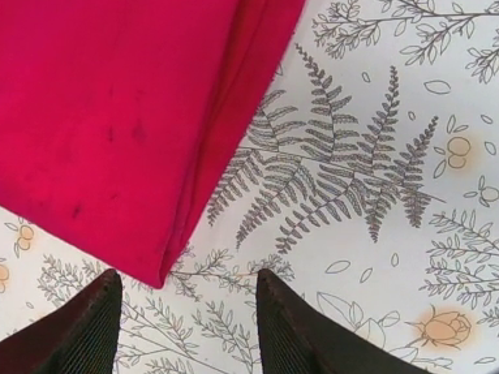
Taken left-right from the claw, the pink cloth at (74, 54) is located 54 millimetres left.
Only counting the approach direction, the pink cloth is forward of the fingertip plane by 131 millimetres.
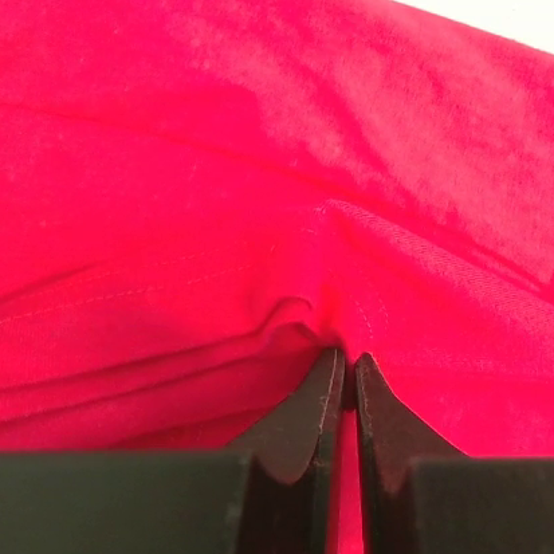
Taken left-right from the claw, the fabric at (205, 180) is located 40 millimetres left.
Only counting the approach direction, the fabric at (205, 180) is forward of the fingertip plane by 40 millimetres.
